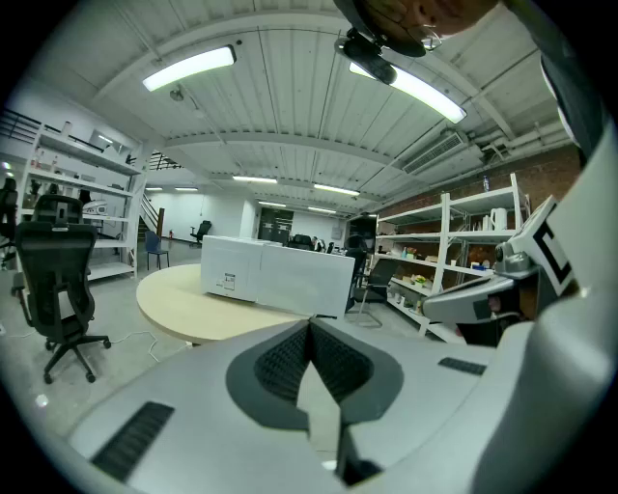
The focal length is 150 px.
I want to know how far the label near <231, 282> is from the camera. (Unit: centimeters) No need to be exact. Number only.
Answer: 54
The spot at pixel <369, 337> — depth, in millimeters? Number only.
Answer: 68
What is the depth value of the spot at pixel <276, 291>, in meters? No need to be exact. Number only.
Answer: 0.55
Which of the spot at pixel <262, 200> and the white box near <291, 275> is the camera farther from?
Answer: spot at pixel <262, 200>
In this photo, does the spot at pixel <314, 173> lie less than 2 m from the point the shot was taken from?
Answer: no
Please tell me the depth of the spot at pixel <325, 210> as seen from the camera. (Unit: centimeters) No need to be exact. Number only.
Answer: 433
